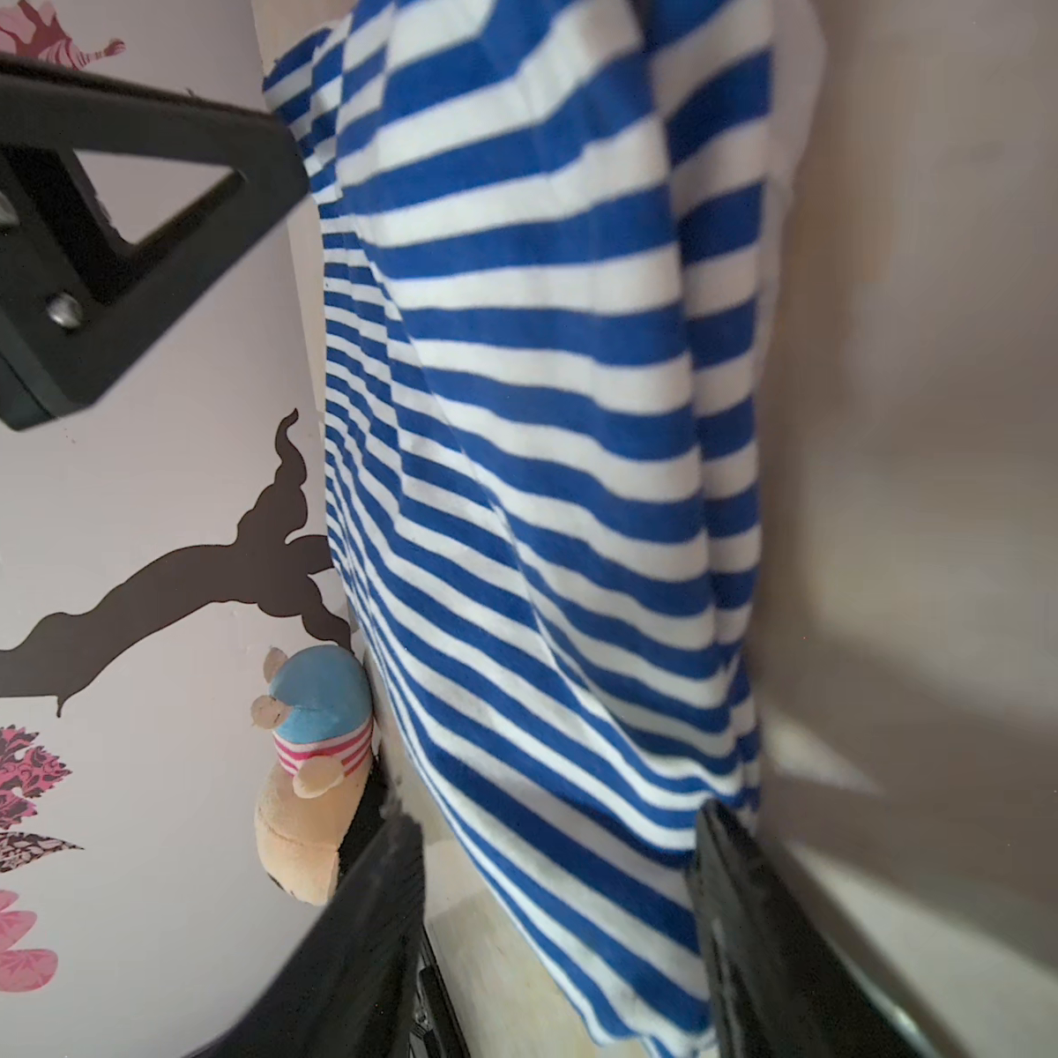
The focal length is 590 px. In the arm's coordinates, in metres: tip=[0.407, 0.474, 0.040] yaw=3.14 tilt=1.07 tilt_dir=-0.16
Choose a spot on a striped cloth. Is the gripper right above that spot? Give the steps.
Striped cloth: pixel (531, 145)
Where the gripper would land: (651, 813)
Error right in the image ≈ -0.005 m
Error up in the image ≈ 0.094 m
Image right, in the arm's axes = (cos(yaw), sin(yaw)) = (cos(3.14), sin(3.14)) = (-1.000, 0.002)
Image up, in the arm's axes = (-sin(yaw), cos(yaw)) = (-0.002, -1.000)
Move = error right × image right + error up × image up = -0.005 × (-1.000, 0.002) + 0.094 × (-0.002, -1.000) = (0.005, -0.094) m
New position = tip + move = (0.407, 0.474) + (0.005, -0.094) = (0.412, 0.380) m
Length of the move = √(0.005² + (-0.094)²) = 0.094 m
Lined up (within 0.02 m)? 0.094 ≥ 0.02, so no
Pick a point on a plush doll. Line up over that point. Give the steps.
Plush doll: pixel (313, 711)
Where the gripper would land: (651, 813)
Error right in the image ≈ -0.334 m
Error up in the image ≈ -0.179 m (measured in the arm's xy plane; from this camera angle, the point appears above the landing spot)
Image right, in the arm's axes = (cos(yaw), sin(yaw)) = (cos(3.14), sin(3.14)) = (-1.000, 0.002)
Image up, in the arm's axes = (-sin(yaw), cos(yaw)) = (-0.002, -1.000)
Move = error right × image right + error up × image up = -0.334 × (-1.000, 0.002) + (-0.179) × (-0.002, -1.000) = (0.334, 0.178) m
New position = tip + move = (0.407, 0.474) + (0.334, 0.178) = (0.741, 0.652) m
Length of the move = √(0.334² + 0.178²) = 0.378 m
Lined up to begin with (within 0.02 m)? 0.378 ≥ 0.02, so no
